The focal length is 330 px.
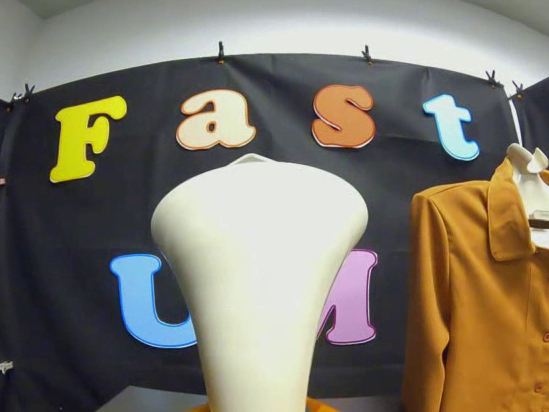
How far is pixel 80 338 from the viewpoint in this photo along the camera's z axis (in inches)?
33.05

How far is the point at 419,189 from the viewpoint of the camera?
976 mm

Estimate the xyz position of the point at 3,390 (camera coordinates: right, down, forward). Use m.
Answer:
(-0.972, 0.680, 0.665)

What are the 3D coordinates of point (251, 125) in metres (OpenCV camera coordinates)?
(-0.069, -0.295, 1.008)

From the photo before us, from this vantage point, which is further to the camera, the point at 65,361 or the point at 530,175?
the point at 65,361

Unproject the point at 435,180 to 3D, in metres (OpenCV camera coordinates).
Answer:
(0.523, -0.116, 0.985)

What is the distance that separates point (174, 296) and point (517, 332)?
860 millimetres

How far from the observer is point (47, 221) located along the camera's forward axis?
901 mm

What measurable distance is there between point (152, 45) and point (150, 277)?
102.6 cm

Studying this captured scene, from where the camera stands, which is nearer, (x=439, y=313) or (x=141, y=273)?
(x=439, y=313)

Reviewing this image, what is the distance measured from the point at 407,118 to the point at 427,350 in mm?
907

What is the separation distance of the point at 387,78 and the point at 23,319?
1.60m

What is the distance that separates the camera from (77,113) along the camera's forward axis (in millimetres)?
973

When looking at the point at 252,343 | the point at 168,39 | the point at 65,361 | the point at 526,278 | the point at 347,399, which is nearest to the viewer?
the point at 252,343

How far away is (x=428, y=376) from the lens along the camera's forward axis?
344 millimetres

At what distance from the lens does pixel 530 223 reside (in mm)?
381

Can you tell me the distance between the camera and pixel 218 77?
1.04 metres

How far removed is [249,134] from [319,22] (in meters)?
0.70

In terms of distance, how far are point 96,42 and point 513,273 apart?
164.4 cm

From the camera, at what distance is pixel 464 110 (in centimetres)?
104.0

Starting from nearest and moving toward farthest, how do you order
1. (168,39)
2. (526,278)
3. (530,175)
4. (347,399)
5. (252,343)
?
(252,343) < (526,278) < (530,175) < (347,399) < (168,39)

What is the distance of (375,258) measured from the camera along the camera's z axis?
0.92m

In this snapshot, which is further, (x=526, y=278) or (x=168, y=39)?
(x=168, y=39)
